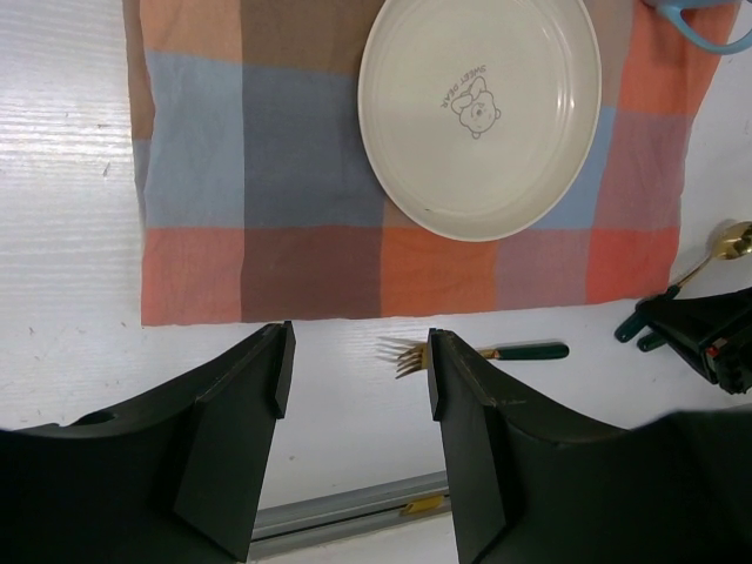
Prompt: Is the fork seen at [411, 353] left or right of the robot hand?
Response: right

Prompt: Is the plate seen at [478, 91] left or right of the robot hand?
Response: right

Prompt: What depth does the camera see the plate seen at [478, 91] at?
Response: 339 millimeters

